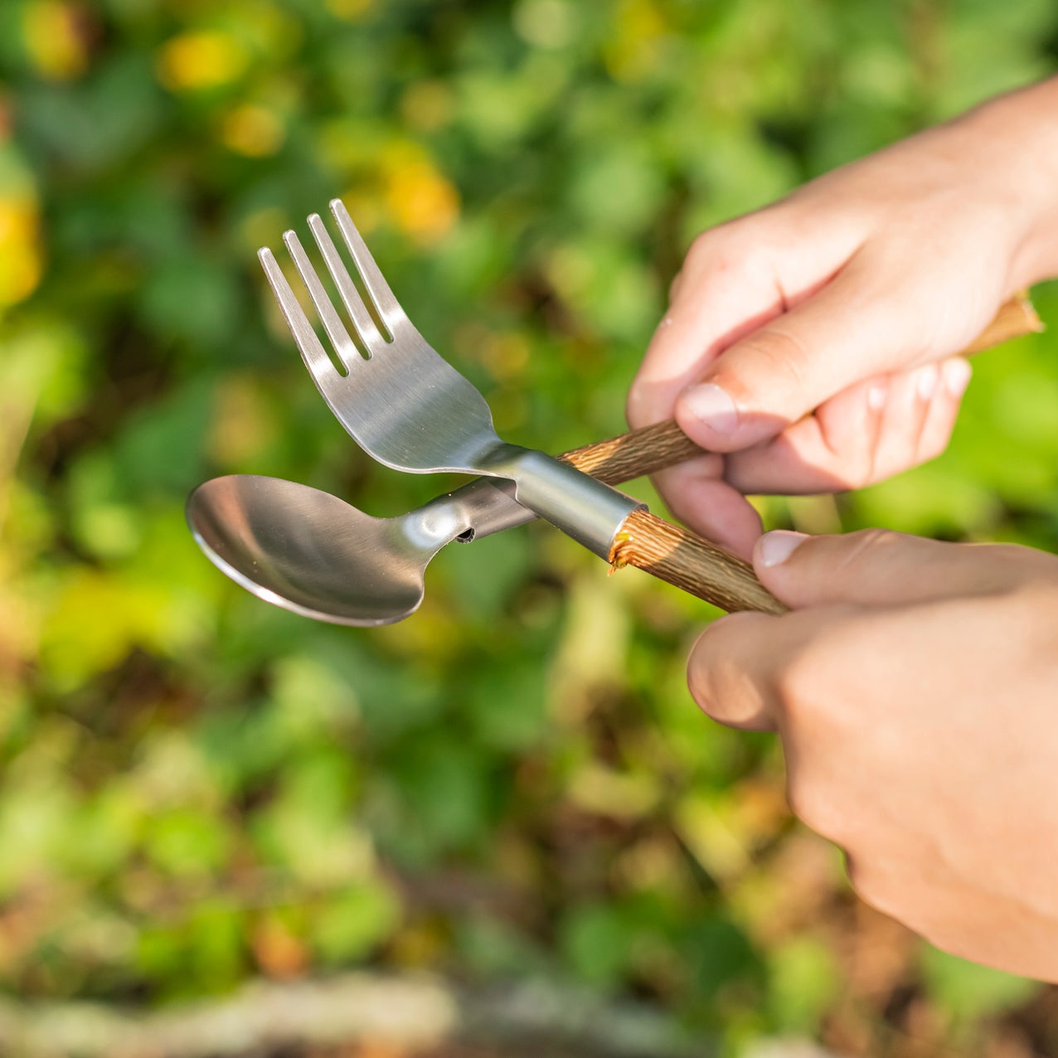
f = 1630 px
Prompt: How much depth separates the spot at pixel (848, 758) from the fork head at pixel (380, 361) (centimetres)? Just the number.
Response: 7.9

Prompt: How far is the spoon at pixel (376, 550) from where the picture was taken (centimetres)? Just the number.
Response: 34.7

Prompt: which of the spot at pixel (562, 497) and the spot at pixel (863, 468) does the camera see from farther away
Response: spot at pixel (863, 468)

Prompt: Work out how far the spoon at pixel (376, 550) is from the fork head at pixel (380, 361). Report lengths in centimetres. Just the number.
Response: 5.0

